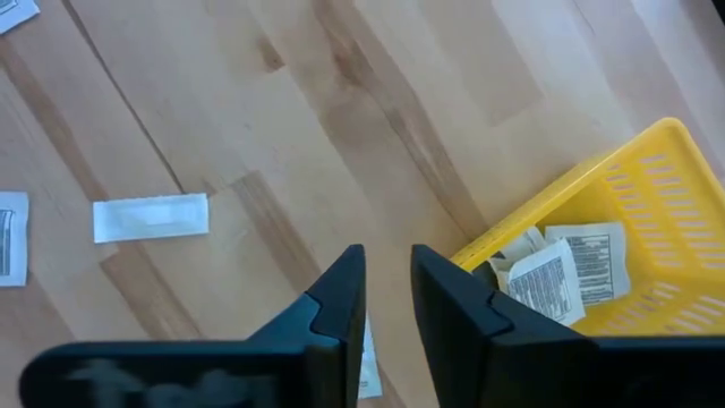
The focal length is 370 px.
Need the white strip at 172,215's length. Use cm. 6.1 centimetres, roughly.
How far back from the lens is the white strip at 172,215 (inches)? Roughly 8.0 inches.
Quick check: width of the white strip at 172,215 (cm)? 2.2 centimetres or so.
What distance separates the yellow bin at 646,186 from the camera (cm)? I'd say 20.8 centimetres.
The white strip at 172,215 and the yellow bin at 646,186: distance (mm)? Estimated: 268 millimetres.
